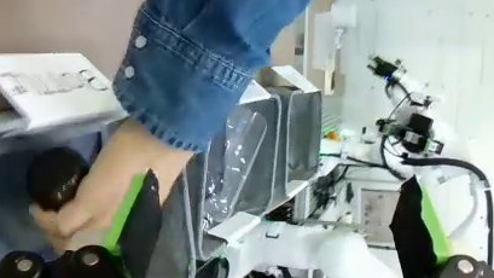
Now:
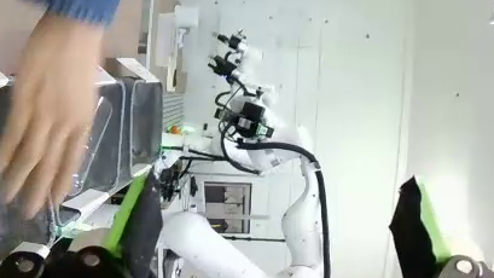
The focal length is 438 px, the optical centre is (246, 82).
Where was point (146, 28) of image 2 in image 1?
[303, 29]
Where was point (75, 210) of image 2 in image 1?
[221, 239]
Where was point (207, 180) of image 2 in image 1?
[364, 187]
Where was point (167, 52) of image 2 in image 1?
[324, 54]
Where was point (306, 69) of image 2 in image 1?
[467, 68]
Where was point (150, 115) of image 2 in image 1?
[308, 127]
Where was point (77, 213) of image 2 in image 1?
[224, 242]
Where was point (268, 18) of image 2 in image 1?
[427, 15]
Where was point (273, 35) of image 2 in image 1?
[433, 32]
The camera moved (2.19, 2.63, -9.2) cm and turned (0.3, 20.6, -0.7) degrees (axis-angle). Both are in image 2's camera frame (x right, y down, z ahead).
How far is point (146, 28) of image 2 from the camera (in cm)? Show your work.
In image 1: (303, 29)
Lens distortion: small
Corrected for the turn = (303, 29) rotated by (-0.3, -20.6, 0.7) degrees = (144, 30)
Parallax in x = 144 − 146 = -2 px, too small to triangulate
Estimated depth ≈ 207.6 cm
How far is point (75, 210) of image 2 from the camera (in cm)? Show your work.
In image 1: (221, 239)
Lens distortion: too large to triangulate
Estimated depth ≈ 66.8 cm
